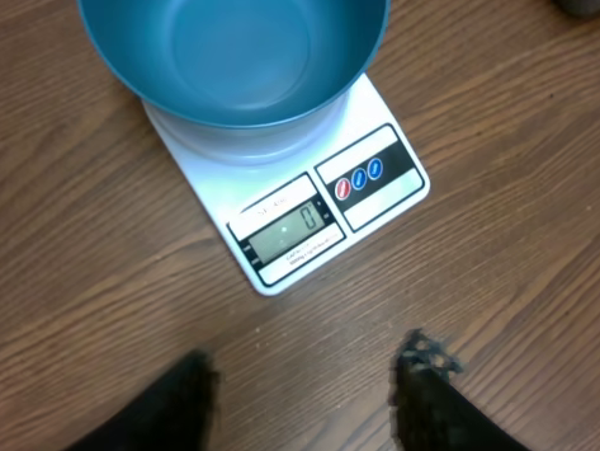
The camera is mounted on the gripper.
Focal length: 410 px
The spot at pixel (103,99) lies at roughly 0.308 metres from the camera.
The z-distance from the camera to the spot at pixel (480,351) is 0.309 metres.
The straight-line distance between the spot at pixel (381,285) and the spot at pixel (463,200) is 0.096 metres.
The spot at pixel (480,351) lies at a distance from the spot at pixel (103,99) of about 0.340 metres.
The distance between the camera and the spot at pixel (27,148) comes out to 0.298 metres.
